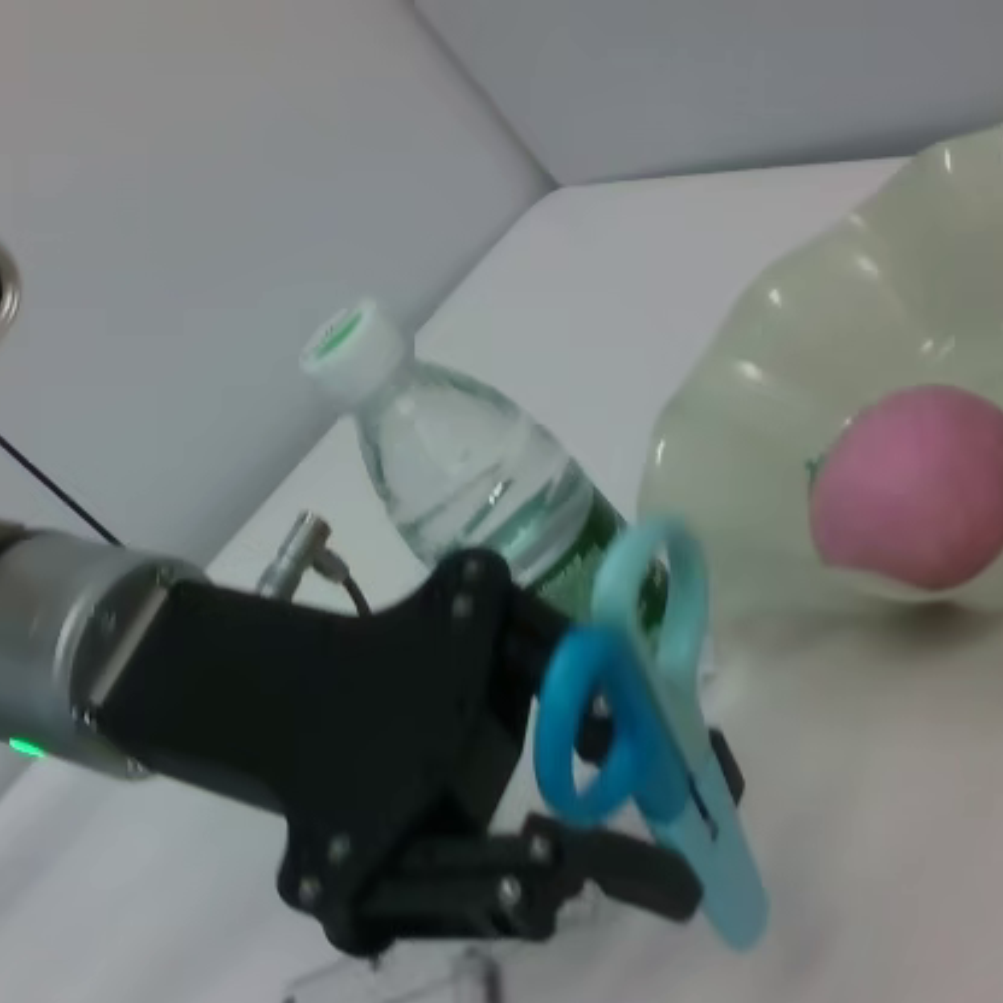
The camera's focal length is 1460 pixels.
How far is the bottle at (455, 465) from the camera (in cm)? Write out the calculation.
Physical size: about 5.5 cm
Edges: (403, 539), (505, 398)
Size in pixels = sqrt((505 - 403)^2 + (539 - 398)^2) = 174 px
Distance = focal length * physical size / size in pixels = 1460 * 5.5 / 174 = 46.1 cm
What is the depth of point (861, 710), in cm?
45.0
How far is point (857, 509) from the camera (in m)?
0.432
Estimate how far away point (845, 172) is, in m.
0.684
